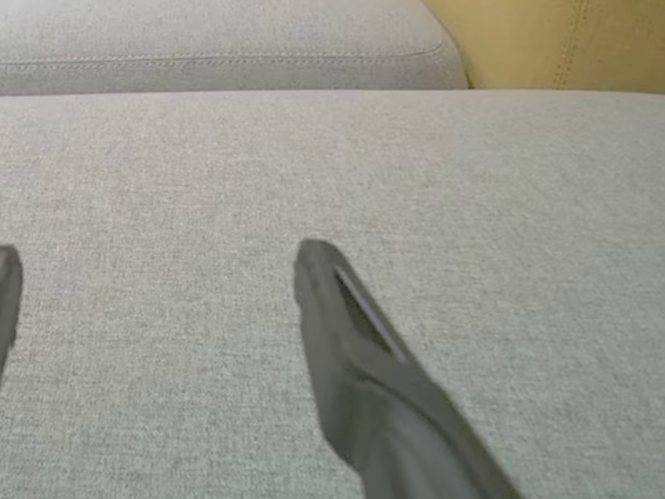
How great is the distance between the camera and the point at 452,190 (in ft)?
1.13

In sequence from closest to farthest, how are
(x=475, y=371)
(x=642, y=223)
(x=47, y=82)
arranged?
(x=475, y=371)
(x=642, y=223)
(x=47, y=82)

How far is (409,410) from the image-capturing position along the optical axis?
0.268ft

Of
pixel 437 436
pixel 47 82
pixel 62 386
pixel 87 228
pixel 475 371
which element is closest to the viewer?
pixel 437 436

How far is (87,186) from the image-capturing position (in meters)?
0.30

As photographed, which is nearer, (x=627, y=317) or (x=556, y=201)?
(x=627, y=317)

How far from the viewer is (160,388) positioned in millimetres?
216

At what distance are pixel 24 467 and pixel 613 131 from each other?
0.37 m

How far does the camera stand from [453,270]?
0.29 m

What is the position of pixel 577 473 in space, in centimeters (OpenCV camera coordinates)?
(6.7, 6.4, 22.1)

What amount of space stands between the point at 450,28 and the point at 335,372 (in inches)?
29.22

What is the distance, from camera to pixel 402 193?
335mm

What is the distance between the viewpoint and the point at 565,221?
33.1 centimetres

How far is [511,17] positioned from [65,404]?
22.69 inches

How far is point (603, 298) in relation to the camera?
0.944 ft

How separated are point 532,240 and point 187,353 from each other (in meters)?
0.16

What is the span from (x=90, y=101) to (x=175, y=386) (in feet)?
0.90

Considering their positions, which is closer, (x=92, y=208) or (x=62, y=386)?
(x=62, y=386)

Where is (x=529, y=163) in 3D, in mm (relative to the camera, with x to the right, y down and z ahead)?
(96, -44, 378)

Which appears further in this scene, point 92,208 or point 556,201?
point 556,201

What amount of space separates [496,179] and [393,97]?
0.429 feet

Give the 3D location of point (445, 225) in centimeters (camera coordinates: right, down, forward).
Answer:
(4.6, -1.1, 31.6)

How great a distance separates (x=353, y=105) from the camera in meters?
0.44
